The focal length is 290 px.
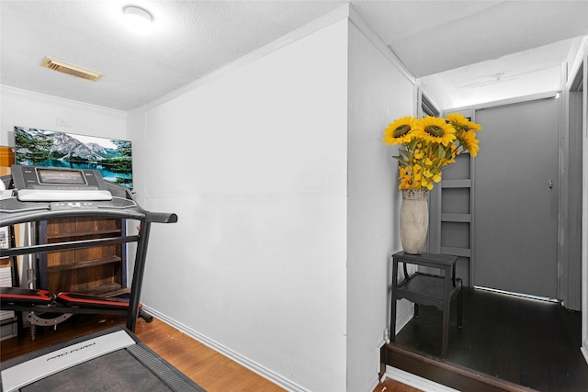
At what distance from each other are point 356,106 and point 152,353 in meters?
2.06

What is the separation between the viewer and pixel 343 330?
175 cm

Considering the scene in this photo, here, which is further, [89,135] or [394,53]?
[89,135]

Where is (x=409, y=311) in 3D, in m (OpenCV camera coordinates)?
(1.04, 1.04, 2.59)

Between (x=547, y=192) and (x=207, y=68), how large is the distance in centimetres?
371

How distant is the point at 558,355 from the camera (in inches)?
79.4

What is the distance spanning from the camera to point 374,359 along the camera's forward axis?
6.68ft

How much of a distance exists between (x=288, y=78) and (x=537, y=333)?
2820 millimetres

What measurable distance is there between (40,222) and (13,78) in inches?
54.1

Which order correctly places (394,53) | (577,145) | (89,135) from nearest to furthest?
1. (394,53)
2. (577,145)
3. (89,135)

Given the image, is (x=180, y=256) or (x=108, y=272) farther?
(x=108, y=272)

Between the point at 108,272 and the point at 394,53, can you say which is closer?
the point at 394,53

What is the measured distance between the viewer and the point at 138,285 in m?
2.04

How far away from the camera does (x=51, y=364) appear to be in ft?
5.63

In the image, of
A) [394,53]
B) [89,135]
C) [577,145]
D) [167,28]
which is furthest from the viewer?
[89,135]

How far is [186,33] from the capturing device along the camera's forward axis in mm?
1970

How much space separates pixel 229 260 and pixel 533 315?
2.88 meters

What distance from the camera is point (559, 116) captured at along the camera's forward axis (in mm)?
3080

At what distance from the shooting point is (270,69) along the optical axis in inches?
83.4

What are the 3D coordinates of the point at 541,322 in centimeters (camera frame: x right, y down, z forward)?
(219, 112, 255)

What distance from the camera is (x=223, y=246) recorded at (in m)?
2.49

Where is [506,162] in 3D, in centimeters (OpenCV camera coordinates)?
(249, -39, 337)

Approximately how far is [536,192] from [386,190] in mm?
2188
